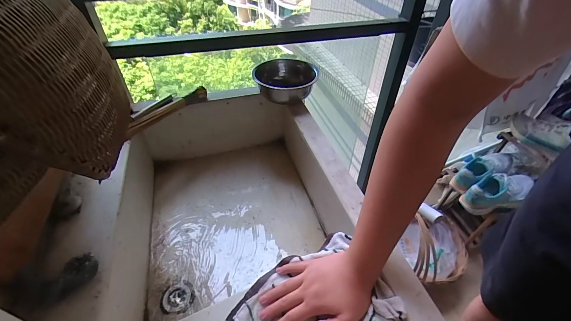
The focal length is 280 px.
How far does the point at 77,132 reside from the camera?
1.055ft

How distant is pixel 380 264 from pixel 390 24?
2.471ft

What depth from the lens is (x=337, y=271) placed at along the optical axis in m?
0.431

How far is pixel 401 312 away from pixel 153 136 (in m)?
0.724

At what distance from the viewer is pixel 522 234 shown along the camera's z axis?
0.540 metres

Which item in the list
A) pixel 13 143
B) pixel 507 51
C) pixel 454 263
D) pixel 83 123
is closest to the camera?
pixel 507 51

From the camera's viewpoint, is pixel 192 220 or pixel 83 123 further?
pixel 192 220

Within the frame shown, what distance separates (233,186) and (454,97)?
65.9cm

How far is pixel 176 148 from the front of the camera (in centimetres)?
86.7

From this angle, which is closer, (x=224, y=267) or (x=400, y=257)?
(x=400, y=257)

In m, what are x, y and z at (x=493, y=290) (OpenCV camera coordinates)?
(0.474, 0.296, 0.637)

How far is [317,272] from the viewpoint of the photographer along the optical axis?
1.466 ft

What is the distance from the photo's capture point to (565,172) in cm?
46.7

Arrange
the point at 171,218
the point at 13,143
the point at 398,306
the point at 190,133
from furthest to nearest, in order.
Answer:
the point at 190,133 > the point at 171,218 > the point at 398,306 > the point at 13,143

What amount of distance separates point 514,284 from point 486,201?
1.757 feet

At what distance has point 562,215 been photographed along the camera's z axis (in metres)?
0.451

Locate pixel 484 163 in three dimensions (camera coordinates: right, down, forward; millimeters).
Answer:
(781, 13, 1096)

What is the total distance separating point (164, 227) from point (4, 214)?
38.8cm

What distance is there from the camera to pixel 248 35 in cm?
76.5

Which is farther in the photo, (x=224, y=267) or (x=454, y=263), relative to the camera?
(x=454, y=263)

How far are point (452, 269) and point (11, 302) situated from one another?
1.321 meters

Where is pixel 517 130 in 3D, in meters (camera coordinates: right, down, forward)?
(0.926, -0.118, 1.113)

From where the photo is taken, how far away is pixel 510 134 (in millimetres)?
1126
